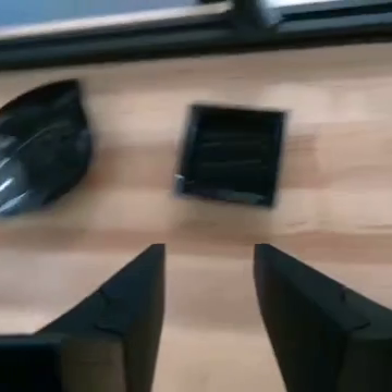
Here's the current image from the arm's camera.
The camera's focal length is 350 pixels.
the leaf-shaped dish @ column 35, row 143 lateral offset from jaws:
Left: 110 millimeters
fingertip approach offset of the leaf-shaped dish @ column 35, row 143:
142 millimeters
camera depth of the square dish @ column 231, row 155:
224 millimeters
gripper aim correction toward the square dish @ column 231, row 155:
Right: 21 millimeters, up: 2 millimeters
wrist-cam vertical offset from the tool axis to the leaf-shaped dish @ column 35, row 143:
Up: 5 millimeters
